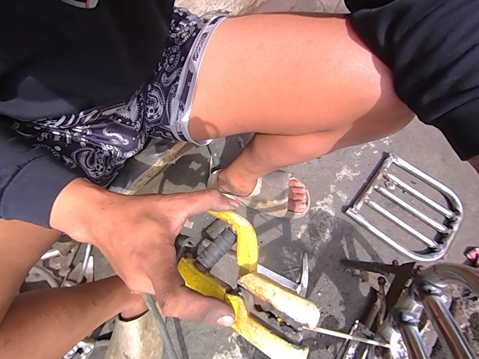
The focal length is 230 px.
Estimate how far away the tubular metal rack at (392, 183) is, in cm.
64.2
